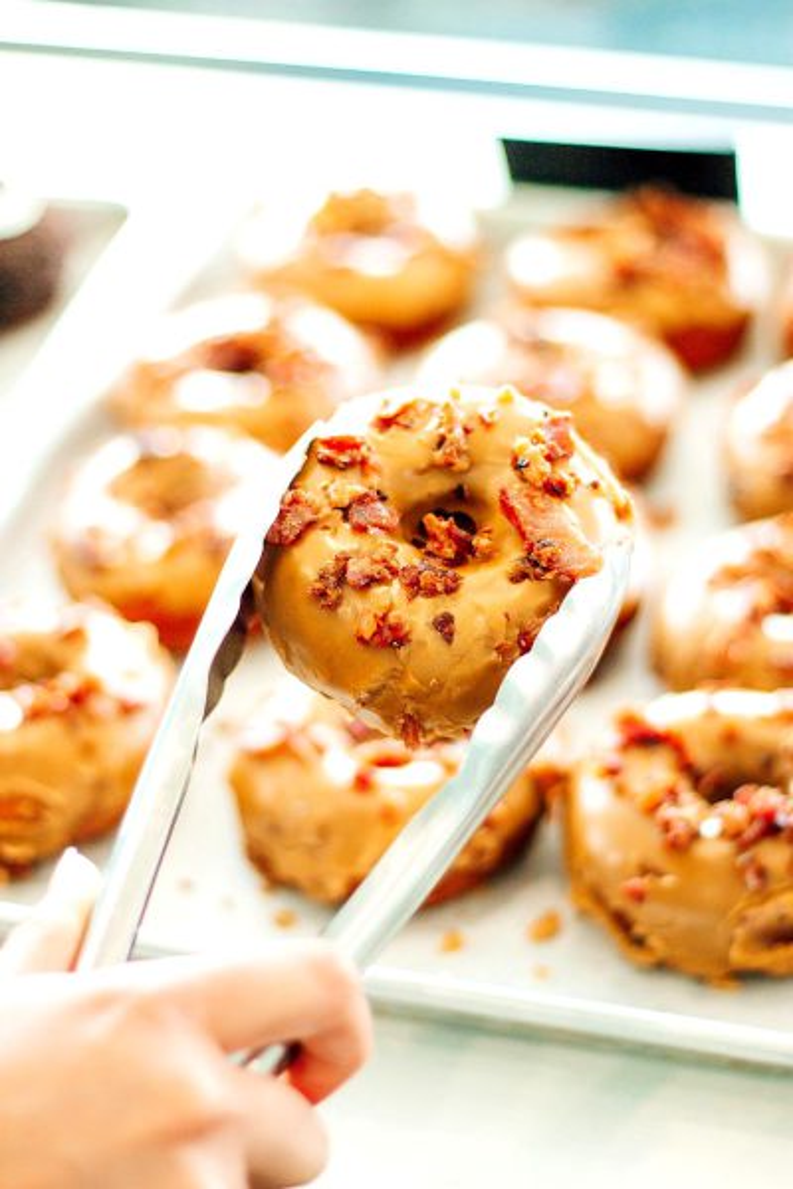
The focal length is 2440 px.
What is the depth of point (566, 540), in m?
0.560
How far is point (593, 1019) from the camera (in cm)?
75.1
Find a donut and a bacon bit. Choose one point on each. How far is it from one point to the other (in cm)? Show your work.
Donut: pixel (433, 549), depth ≈ 58.0 cm
Bacon bit: pixel (550, 536), depth ≈ 56.1 cm
Gap in the image plane ≈ 2.7 cm
Depth gap = 58.0 − 56.1 = 1.9 cm
Straight-line distance = √(gap in the image plane² + depth gap²) = √(2.7² + 1.9²) = 3.3 cm
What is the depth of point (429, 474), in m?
0.573
